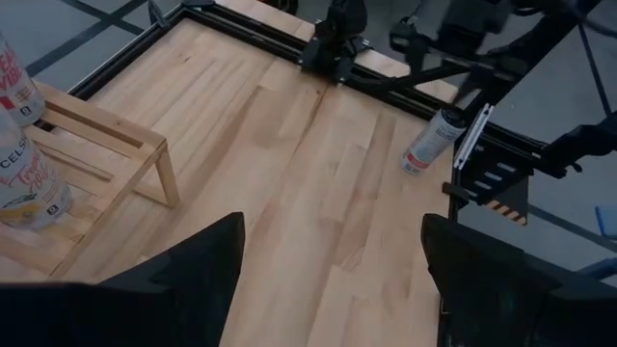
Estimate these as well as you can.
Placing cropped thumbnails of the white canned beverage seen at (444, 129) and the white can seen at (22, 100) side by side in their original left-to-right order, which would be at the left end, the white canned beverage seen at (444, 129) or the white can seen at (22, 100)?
the white can
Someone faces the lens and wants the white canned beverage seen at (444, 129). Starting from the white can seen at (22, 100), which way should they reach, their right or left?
left
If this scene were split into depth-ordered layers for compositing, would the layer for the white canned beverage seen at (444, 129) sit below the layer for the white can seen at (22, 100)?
yes
